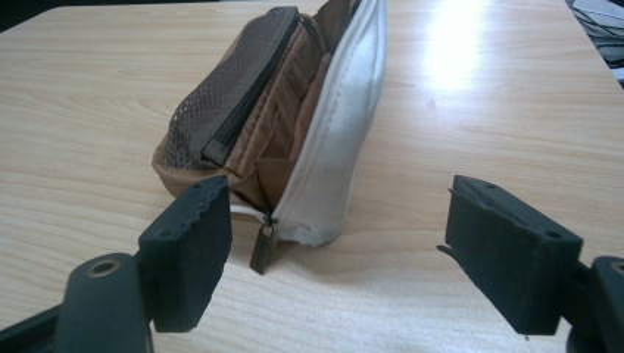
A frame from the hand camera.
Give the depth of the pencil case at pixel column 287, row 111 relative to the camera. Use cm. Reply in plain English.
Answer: The pencil case at pixel column 287, row 111 is at a depth of 20.0 cm.
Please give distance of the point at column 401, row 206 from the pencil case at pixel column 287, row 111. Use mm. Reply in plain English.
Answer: The actual distance between the point at column 401, row 206 and the pencil case at pixel column 287, row 111 is close to 91 mm.
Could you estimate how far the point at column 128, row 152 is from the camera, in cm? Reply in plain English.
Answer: Along the camera's viewing axis, the point at column 128, row 152 is 26.2 cm out.
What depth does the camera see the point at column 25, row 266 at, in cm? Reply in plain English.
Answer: In this image, the depth of the point at column 25, row 266 is roughly 19.5 cm.
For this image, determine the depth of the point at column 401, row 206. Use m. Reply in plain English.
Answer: From the lens, the point at column 401, row 206 is about 0.193 m away.
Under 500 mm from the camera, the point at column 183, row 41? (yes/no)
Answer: Yes
